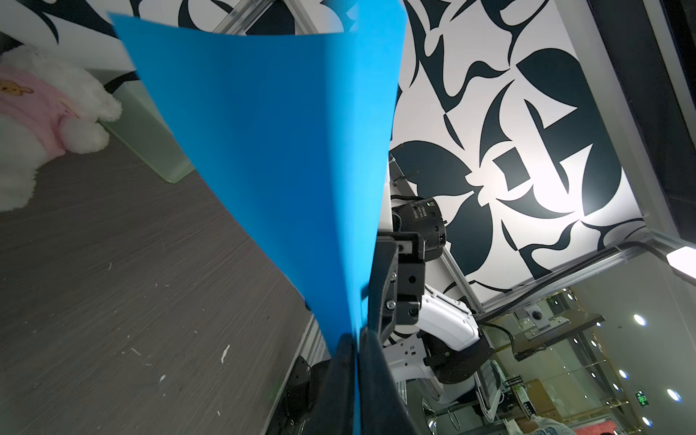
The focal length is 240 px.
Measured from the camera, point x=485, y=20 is 57.9 centimeters away.
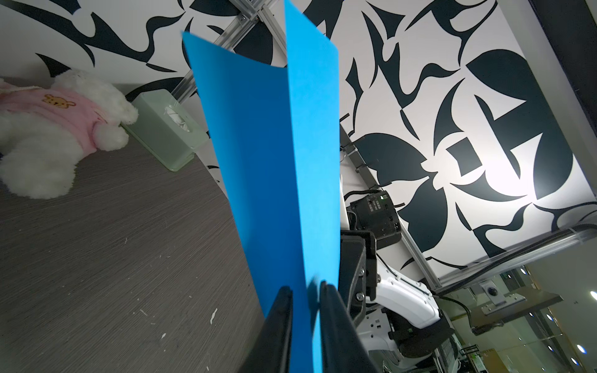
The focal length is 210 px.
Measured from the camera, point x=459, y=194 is 64.3 centimeters away.
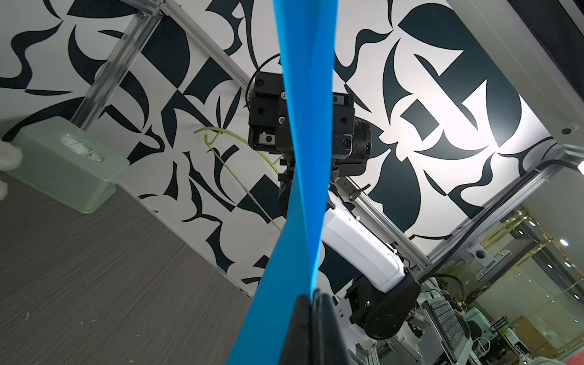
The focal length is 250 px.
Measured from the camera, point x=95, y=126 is 77.2 centimeters away.
